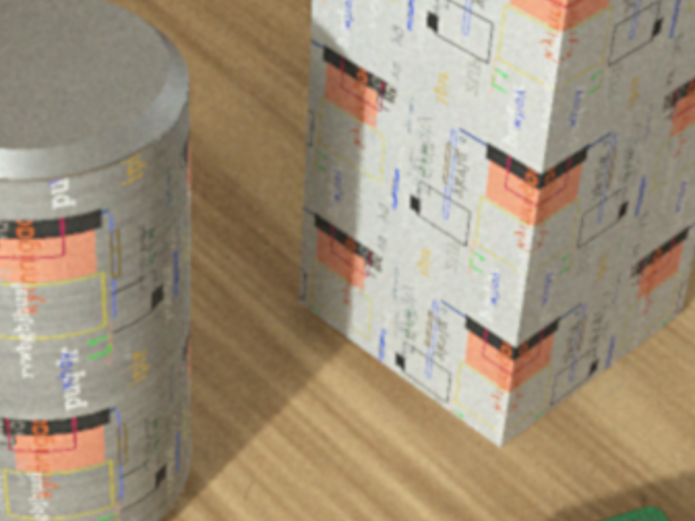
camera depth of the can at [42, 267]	364 millimetres
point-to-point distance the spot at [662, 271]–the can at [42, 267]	187 millimetres
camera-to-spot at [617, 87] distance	412 millimetres
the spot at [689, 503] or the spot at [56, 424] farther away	the spot at [689, 503]
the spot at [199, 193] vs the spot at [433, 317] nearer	the spot at [433, 317]
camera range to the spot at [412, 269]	457 millimetres
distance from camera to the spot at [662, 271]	483 millimetres
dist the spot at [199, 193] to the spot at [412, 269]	102 millimetres
